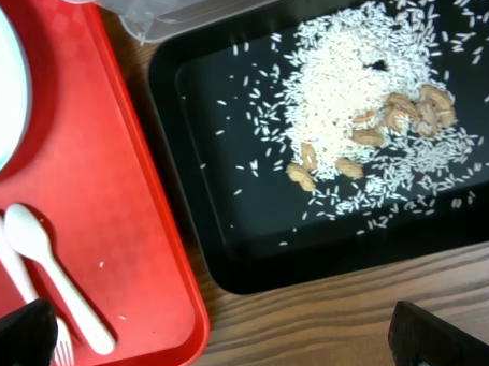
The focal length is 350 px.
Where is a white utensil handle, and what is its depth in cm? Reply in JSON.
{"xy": [92, 328], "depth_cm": 31.4}
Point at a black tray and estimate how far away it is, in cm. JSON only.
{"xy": [243, 222], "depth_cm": 28.4}
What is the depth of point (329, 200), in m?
0.273
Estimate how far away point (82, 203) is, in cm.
29.3
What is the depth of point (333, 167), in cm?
26.6
